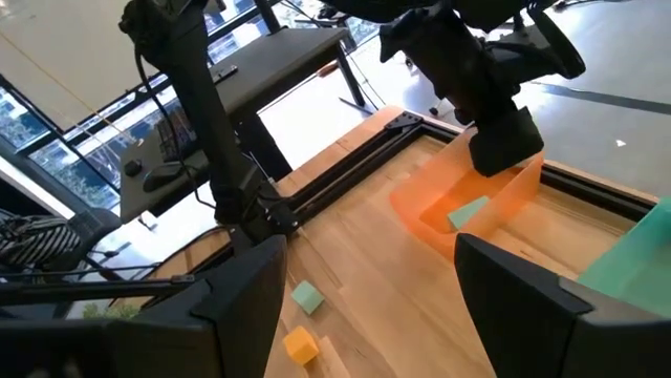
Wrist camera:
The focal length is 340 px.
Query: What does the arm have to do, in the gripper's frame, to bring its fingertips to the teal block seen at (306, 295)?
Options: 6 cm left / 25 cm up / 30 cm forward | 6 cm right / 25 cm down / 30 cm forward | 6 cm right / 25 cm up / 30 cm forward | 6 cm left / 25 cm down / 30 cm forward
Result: 6 cm left / 25 cm down / 30 cm forward
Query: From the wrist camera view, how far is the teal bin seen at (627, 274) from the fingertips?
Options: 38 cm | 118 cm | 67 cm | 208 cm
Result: 38 cm
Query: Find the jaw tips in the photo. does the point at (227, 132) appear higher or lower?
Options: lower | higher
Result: higher
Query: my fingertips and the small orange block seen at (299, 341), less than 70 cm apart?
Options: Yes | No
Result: Yes
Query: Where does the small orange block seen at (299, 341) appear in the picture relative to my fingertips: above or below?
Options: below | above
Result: below
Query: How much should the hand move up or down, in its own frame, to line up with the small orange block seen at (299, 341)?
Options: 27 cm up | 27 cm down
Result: 27 cm down
